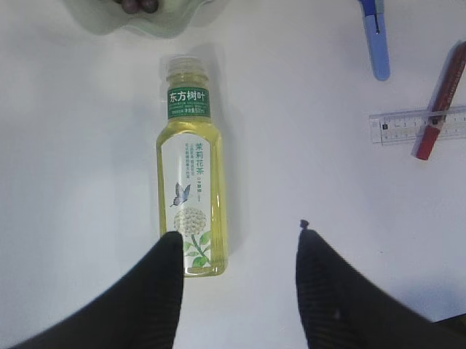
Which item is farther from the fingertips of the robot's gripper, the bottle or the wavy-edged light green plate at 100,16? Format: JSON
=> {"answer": "wavy-edged light green plate"}
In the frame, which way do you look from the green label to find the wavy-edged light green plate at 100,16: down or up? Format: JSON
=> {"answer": "up"}
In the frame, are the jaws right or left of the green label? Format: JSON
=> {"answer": "right"}
